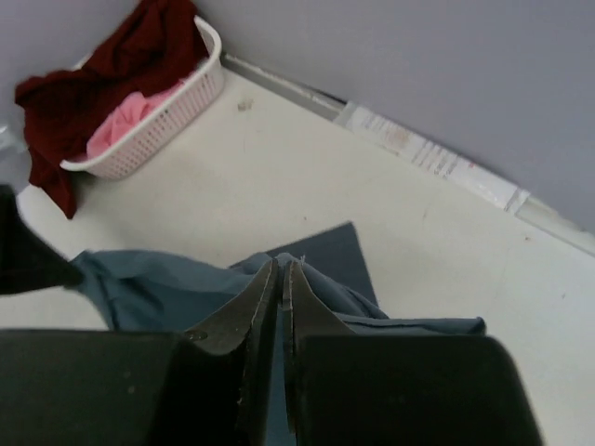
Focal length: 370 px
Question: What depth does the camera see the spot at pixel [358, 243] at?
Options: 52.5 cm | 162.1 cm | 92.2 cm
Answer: 52.5 cm

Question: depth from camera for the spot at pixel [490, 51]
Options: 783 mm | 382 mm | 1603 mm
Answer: 382 mm

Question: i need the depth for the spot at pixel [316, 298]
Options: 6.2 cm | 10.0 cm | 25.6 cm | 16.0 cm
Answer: 10.0 cm

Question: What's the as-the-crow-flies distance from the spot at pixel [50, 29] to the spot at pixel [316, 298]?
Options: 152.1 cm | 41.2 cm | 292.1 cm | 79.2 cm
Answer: 79.2 cm

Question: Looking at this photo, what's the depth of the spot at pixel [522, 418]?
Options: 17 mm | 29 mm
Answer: 29 mm

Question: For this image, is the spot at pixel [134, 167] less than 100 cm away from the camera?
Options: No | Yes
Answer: Yes

